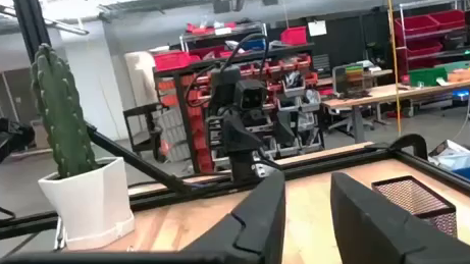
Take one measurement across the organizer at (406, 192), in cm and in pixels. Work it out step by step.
Actual size ≈ 9.3 cm
Edge pixels: (387, 179), (456, 225)
Size in the image = sqrt((456 - 387)^2 + (225 - 179)^2) = 83 px
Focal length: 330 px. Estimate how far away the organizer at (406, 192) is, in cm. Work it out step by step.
Distance from the camera = focal length * actual size / size in the image = 330 * 9.3 / 83 = 37.0 cm
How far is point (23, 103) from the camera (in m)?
4.907
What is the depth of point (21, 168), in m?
5.167
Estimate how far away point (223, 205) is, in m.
0.687
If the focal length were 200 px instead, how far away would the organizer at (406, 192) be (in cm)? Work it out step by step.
Distance from the camera = focal length * actual size / size in the image = 200 * 9.3 / 83 = 22.4 cm
